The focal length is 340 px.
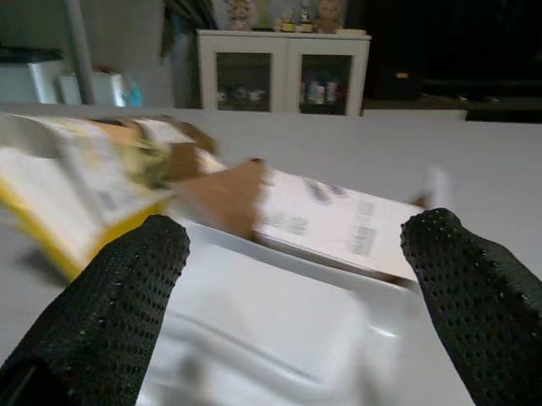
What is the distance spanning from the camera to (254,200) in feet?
0.90

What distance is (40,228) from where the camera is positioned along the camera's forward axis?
0.19 m

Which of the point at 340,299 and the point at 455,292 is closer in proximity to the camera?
the point at 455,292

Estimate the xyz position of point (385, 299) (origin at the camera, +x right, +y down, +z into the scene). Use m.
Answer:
(0.059, 0.052, 0.173)

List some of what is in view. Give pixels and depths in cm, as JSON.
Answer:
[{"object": "white tray", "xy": [279, 322], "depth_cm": 15.2}]

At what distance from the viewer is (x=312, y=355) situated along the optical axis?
13.7 centimetres

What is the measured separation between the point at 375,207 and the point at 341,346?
0.349 feet

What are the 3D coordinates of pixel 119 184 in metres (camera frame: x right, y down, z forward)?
(-0.103, -0.009, 0.233)

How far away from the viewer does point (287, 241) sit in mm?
204

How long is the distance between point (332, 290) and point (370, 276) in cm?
2.9

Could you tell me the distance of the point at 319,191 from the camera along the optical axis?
9.17 inches

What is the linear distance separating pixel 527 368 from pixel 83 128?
0.811 feet

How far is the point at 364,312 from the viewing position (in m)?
0.16

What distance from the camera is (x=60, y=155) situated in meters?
0.21

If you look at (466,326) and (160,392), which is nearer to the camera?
(466,326)

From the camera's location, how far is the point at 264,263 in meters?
0.19

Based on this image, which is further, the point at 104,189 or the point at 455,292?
the point at 104,189

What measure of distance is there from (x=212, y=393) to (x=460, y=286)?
0.09m
